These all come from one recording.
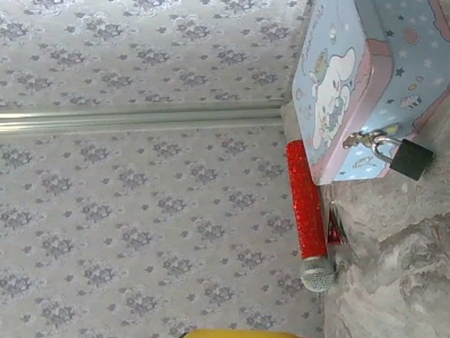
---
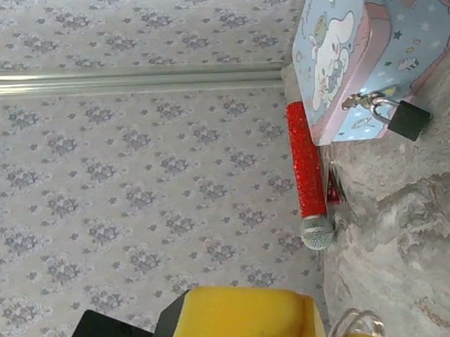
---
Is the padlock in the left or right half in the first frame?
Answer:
Right.
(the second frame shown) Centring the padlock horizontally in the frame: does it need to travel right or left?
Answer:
Left.
